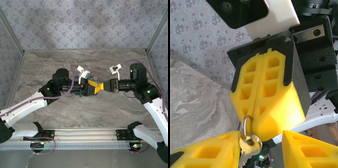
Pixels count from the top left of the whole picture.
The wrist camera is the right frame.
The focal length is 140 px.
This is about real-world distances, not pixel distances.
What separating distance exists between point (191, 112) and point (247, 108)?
1.467 feet

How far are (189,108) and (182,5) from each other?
0.413 m

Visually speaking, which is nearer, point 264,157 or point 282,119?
point 282,119

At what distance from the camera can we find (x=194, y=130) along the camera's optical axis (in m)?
0.442

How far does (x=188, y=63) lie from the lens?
704 mm

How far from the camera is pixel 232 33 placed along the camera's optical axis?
607 millimetres

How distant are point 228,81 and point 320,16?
643 mm

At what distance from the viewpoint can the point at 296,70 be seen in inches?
3.85

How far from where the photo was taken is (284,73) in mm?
92

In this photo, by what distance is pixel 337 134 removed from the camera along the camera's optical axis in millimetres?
626

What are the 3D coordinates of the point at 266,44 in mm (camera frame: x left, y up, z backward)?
(-11, 34, -119)

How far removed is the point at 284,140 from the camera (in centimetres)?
7.8

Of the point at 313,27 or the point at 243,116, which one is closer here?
the point at 243,116

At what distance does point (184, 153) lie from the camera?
0.064 m

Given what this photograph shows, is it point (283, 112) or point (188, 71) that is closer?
point (283, 112)

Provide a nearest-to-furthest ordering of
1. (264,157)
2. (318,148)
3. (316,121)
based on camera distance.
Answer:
(318,148) < (316,121) < (264,157)

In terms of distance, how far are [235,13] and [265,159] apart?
1.730ft

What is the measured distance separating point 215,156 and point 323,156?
0.169 ft

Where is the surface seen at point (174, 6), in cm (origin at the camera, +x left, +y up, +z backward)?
(32.4, 31.2, -58.1)

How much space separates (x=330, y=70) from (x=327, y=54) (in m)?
0.015

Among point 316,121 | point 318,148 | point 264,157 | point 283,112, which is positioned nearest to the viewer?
point 318,148

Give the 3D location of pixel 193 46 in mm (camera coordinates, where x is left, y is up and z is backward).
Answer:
(276, 170, -657)

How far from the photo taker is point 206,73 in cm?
72.1
